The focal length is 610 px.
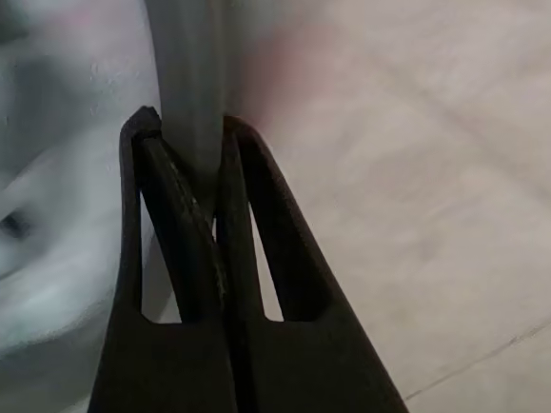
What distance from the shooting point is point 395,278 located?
19.78 inches

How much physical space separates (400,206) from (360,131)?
6.8 cm

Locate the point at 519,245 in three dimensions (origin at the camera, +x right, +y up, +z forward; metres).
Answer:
(0.167, -0.025, 0.474)

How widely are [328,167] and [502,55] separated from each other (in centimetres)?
12.8

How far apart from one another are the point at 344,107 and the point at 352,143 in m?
0.029

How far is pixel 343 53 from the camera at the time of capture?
0.390 meters

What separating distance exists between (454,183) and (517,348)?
170 mm

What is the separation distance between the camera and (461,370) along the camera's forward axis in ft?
1.824

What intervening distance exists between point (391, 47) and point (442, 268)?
18.5 cm

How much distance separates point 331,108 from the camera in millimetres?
414

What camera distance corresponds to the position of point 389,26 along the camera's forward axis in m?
0.378

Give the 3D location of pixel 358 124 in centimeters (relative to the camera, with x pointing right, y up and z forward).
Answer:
(5.3, 5.5, 42.1)

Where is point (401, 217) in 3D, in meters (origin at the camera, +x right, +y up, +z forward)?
(0.087, -0.007, 0.466)

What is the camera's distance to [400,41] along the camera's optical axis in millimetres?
384

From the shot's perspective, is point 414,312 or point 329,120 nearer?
point 329,120

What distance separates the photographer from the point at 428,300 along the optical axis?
1.683 ft

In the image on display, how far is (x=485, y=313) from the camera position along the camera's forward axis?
0.516 meters

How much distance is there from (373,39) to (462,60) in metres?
0.053

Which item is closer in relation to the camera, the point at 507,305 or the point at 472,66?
the point at 472,66

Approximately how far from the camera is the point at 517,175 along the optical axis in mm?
439
